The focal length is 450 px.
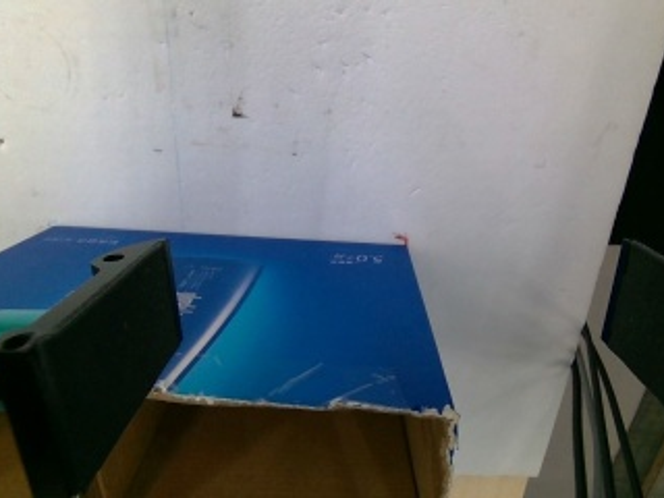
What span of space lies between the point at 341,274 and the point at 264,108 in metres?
0.113

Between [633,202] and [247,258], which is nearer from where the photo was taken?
[247,258]

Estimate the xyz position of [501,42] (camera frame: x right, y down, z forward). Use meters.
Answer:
(0.100, -0.122, 0.261)

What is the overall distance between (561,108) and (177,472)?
30.8cm

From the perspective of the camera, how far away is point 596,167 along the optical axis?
28.5 centimetres

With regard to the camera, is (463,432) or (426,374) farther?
(463,432)

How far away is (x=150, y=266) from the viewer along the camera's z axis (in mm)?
88

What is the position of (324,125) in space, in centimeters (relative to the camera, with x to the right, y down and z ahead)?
(-0.4, -7.7, 28.1)

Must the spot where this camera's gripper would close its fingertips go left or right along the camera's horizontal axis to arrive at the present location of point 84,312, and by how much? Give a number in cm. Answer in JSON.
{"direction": "left", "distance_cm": 5.2}

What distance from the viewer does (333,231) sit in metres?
0.305

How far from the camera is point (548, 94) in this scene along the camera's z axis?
270mm

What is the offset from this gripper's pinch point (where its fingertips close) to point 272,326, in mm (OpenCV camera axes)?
(-41, 27, 90)

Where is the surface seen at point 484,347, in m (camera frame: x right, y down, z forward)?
(0.116, 0.075, 0.336)

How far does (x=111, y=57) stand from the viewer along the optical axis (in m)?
0.270

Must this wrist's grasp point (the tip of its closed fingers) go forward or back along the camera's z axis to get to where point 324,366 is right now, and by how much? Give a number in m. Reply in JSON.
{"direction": "forward", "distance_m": 0.066}

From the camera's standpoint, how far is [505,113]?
275 mm

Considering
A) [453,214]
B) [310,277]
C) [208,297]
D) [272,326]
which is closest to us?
[272,326]

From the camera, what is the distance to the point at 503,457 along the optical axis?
37.6cm

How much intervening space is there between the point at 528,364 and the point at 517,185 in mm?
143

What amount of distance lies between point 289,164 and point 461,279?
143 mm

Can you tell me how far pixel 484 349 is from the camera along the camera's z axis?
0.337m

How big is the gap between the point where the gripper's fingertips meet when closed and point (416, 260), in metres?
0.203

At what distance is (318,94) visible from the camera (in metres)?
0.274

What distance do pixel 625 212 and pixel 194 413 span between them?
0.363 m

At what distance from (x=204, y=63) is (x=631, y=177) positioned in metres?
0.329

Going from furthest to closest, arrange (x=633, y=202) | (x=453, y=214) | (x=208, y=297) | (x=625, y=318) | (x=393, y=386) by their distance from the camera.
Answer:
(x=633, y=202), (x=453, y=214), (x=208, y=297), (x=393, y=386), (x=625, y=318)

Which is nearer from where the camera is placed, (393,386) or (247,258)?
(393,386)
